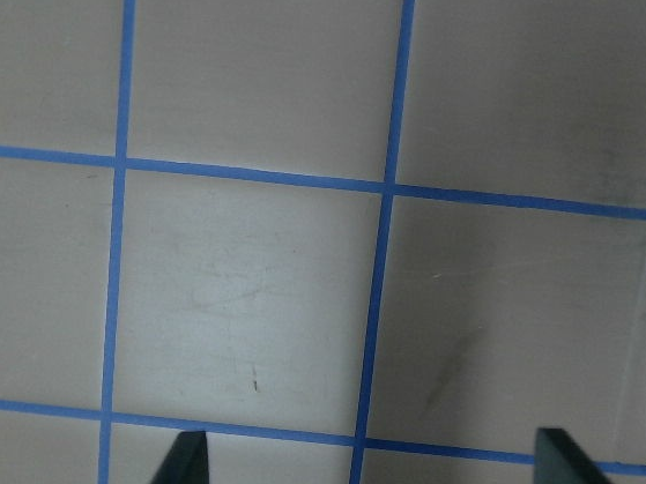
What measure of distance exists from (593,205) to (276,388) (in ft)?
1.09

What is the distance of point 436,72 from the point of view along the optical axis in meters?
0.47

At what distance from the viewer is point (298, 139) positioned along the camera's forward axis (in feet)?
1.57

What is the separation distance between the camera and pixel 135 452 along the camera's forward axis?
1.694ft

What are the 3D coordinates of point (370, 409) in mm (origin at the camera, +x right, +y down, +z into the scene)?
(45, 158, 502)

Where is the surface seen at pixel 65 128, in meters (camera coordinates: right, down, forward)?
(-0.232, -0.102, 0.486)

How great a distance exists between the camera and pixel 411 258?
0.48 meters

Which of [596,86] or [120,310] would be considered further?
[120,310]

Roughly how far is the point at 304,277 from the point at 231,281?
0.07 metres

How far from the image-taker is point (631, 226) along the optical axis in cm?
47.2

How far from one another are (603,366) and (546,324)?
68 millimetres

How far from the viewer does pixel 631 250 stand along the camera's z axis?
0.47 m

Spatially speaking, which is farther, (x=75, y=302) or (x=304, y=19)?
(x=75, y=302)

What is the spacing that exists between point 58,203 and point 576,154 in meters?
0.47

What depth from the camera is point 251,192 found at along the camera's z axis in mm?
485

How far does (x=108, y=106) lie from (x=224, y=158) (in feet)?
0.37

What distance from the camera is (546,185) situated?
472mm

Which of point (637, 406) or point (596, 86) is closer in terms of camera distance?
point (596, 86)

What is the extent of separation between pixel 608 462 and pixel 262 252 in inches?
15.01

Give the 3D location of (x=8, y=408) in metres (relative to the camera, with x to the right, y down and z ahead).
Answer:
(-0.301, 0.160, 0.517)

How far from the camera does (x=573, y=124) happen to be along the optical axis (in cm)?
46.5
